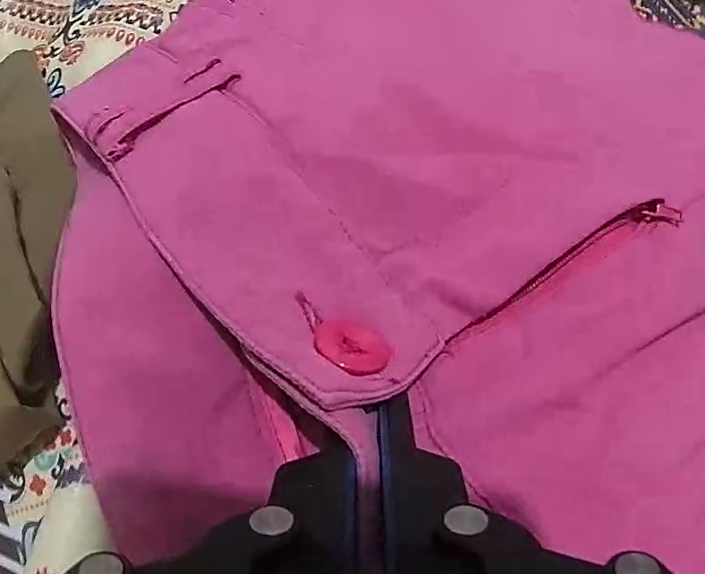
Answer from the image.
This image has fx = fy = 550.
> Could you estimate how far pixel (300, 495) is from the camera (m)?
0.088 metres
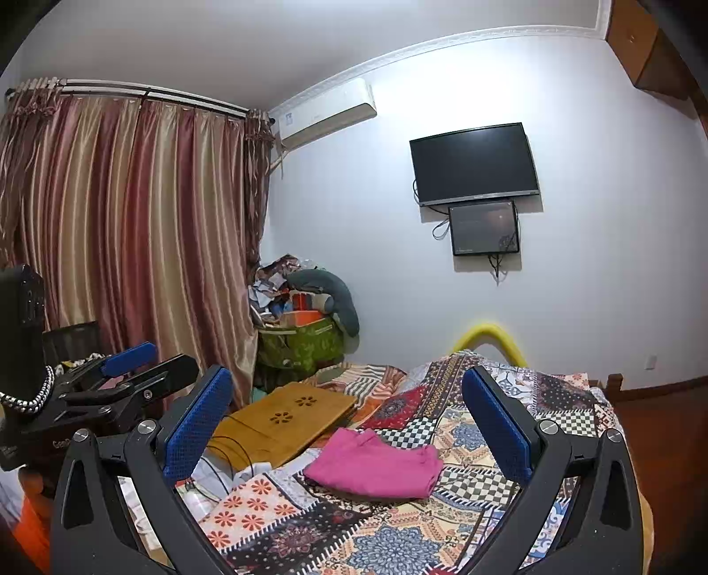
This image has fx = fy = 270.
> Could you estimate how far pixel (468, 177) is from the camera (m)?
1.341 metres
